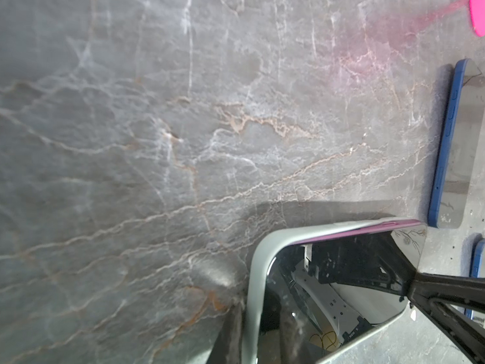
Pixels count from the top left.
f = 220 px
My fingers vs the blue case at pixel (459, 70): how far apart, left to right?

Best guess: 7.1 inches to the right.

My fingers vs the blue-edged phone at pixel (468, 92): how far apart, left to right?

Best guess: 7.7 inches to the right.

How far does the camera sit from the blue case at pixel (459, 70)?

Maybe 7.6 inches.

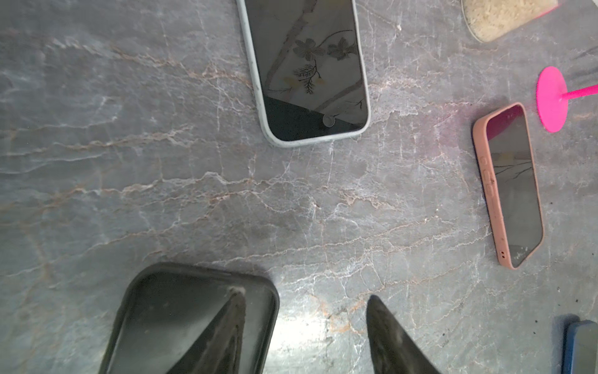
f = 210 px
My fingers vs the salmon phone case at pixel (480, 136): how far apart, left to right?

Best guess: 6.4 inches to the right.

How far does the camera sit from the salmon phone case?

Maybe 7.5 inches.

